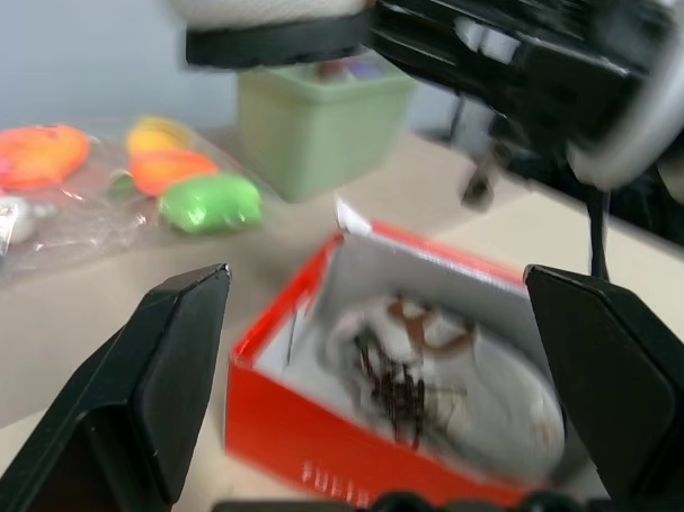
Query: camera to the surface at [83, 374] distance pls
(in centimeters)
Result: 6.3
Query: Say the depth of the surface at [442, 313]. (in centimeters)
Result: 28.3
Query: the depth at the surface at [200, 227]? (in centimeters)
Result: 38.6
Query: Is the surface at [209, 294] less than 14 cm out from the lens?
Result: yep
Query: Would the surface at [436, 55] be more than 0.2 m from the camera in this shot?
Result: nope
